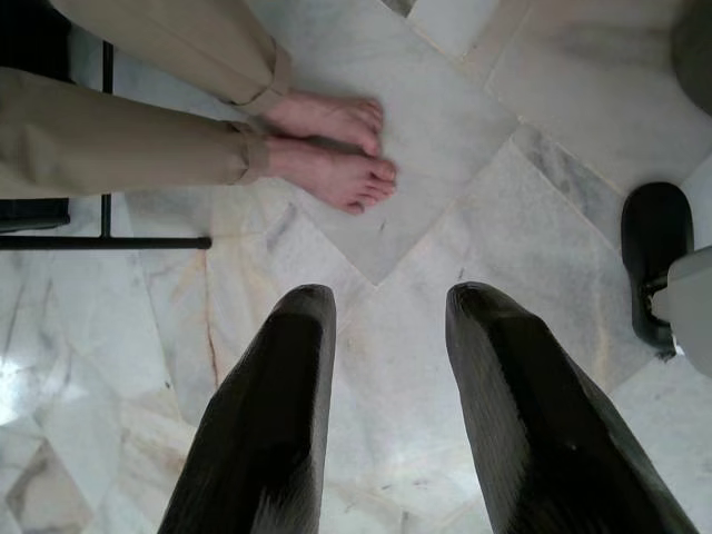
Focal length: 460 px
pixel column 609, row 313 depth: 58.6 centimetres.
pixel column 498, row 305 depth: 8.1 centimetres.
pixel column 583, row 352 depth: 60.2 centimetres.
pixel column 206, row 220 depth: 84.9 centimetres.
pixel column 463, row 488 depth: 68.5 centimetres.
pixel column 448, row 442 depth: 68.6 centimetres.
